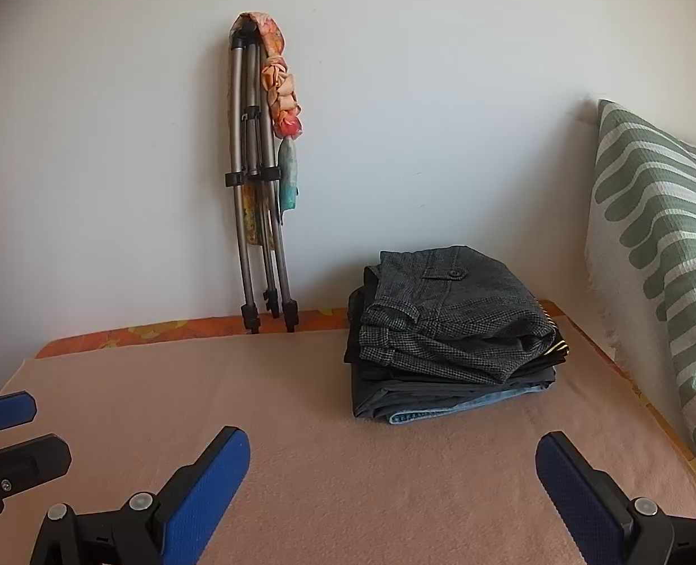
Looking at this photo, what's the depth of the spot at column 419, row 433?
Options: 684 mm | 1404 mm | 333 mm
333 mm
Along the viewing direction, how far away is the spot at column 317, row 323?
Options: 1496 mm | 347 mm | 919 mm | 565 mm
565 mm
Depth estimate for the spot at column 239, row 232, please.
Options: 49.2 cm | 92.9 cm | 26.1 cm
49.2 cm
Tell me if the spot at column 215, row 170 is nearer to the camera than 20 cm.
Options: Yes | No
No
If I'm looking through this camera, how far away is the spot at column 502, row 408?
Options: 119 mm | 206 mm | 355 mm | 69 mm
355 mm
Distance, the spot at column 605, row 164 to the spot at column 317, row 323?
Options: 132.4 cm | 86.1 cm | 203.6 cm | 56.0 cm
56.0 cm
